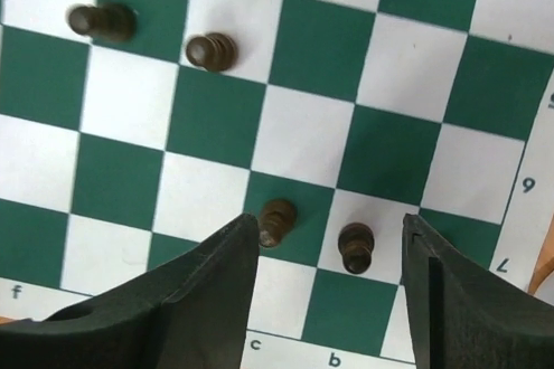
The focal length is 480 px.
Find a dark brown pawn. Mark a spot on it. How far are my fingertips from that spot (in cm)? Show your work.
Where the fingertips would meet: at (328, 226), depth ≈ 14.9 cm
Dark brown pawn: at (106, 20), depth ≈ 17.7 cm
Ahead = object depth − fingertip depth = 17.7 − 14.9 = 2.8 cm
Right of the fingertips ≈ -8.3 cm
Down from the fingertips ≈ -7.2 cm
Total distance = √(ahead² + right² + down²) = √(2.8² + (-8.3)² + (-7.2)²) = 11.3 cm
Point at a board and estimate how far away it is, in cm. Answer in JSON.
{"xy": [77, 151], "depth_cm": 20.4}
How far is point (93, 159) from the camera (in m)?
0.205
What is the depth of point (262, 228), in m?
0.187
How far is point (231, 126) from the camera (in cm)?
20.1
